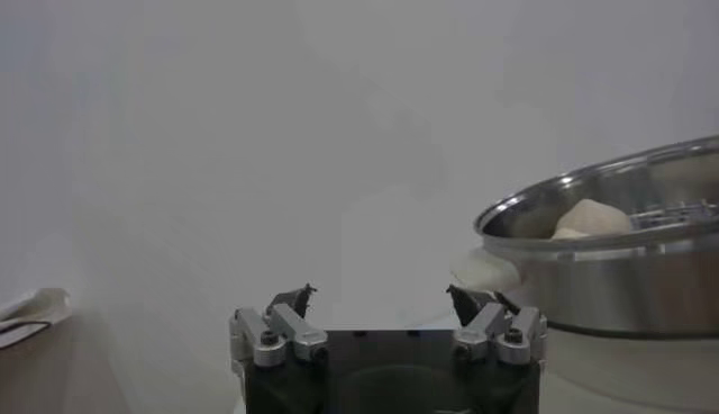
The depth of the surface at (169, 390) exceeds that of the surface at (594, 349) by 39.4 centimetres.
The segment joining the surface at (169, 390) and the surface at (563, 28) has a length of 96.2 centimetres.
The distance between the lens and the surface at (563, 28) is 65.1 centimetres.
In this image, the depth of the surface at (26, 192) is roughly 59.3 centimetres.
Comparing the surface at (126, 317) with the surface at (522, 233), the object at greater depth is the surface at (126, 317).
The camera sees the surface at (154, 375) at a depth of 65.8 centimetres.
